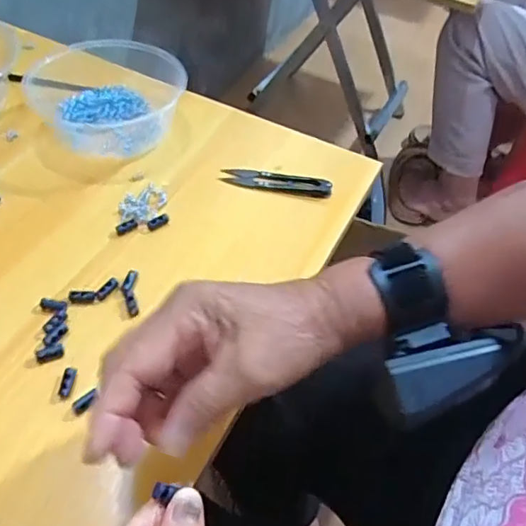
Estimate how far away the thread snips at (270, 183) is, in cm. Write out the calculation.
Edges: (221, 174), (332, 190)
Real size ≈ 10.4 cm
Apparent size = √((332 − 221)² + (190 − 174)²) = 112 px
Focal length ≈ 540 px
Depth = focal length × real size ÷ apparent size = 540 × 10.4 ÷ 112 = 50.1 cm
